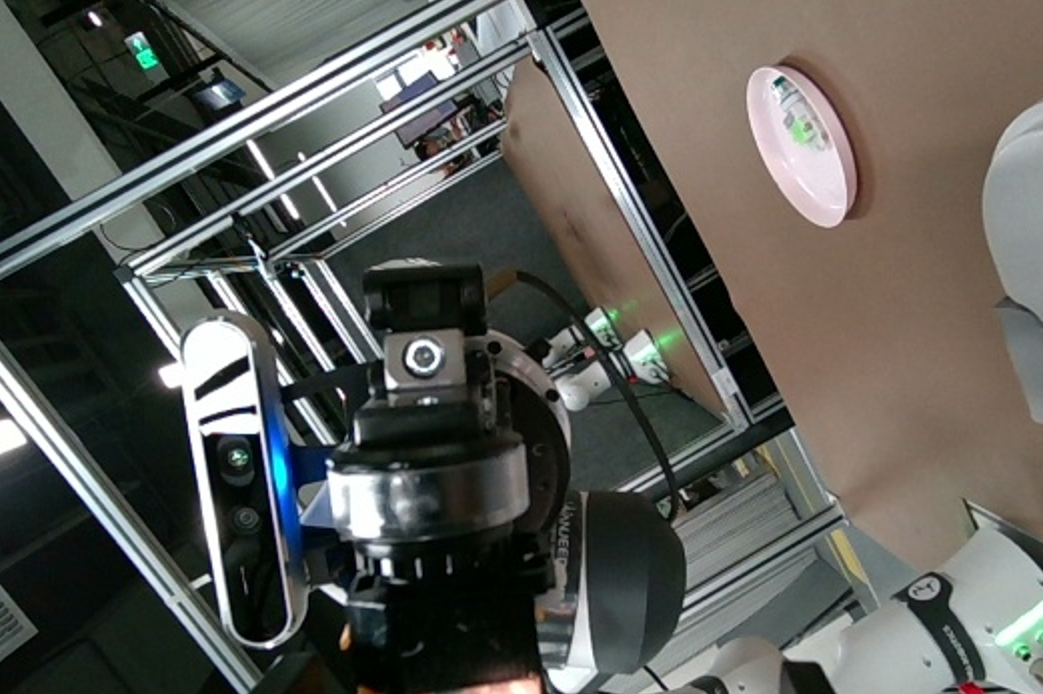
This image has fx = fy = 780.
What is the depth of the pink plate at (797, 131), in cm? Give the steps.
Physical size: about 18.1 cm
Opposite edges: (764, 66), (841, 220)
Apparent size = sqrt((841 - 764)^2 + (220 - 66)^2) = 172 px
Depth = focal length * physical size / apparent size = 780 * 18.1 / 172 = 82.1 cm
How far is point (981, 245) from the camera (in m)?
0.644
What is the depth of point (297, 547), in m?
0.260
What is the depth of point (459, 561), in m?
0.220
